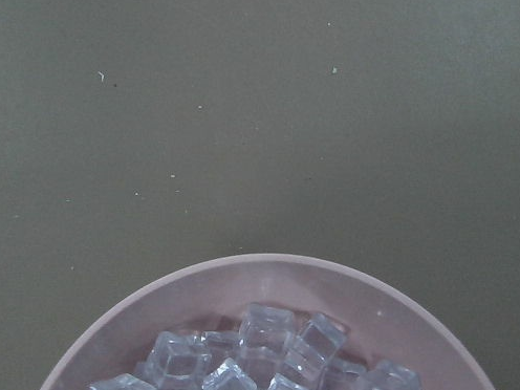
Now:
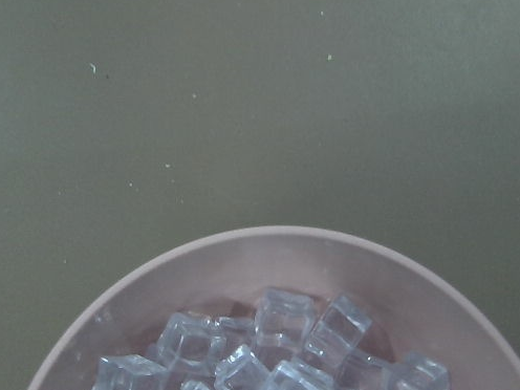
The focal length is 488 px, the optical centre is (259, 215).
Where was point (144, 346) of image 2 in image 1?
[134, 364]
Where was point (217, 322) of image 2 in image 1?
[203, 337]
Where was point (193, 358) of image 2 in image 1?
[181, 373]
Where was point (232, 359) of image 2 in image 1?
[218, 372]
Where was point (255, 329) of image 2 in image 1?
[239, 343]
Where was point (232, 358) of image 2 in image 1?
[218, 371]
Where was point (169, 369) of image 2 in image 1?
[157, 387]
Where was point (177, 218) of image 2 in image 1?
[172, 229]
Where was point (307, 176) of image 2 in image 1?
[299, 191]
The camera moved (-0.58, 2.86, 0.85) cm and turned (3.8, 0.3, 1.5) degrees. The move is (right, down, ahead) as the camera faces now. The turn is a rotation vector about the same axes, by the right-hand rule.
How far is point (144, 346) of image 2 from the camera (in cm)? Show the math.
Same point in image 1: (134, 364)
Lens distortion: small
Without the rotation = (134, 364) rotated by (-3.8, -0.3, -1.5) degrees = (133, 404)
Shift in y = 404 - 346 = 58 px
Pixels from centre = 404 - 215 = 189 px
Depth = (focal length * move down - pixels from centre * move ahead) / shift = (488 * 2.86 - 189 * 0.85) / 58 = (1395.68 - 160.65) / 58 = 1235.03 / 58 = 21.3 cm
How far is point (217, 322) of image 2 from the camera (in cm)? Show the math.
Same point in image 1: (203, 337)
Lens distortion: small
Without the rotation = (203, 337) rotated by (-3.8, -0.3, -1.5) degrees = (203, 374)
Shift in y = 374 - 322 = 52 px
Pixels from centre = 374 - 215 = 159 px
Depth = (focal length * move down - pixels from centre * move ahead) / shift = (488 * 2.86 - 159 * 0.85) / 52 = (1395.68 - 135.15) / 52 = 1260.53 / 52 = 24.2 cm
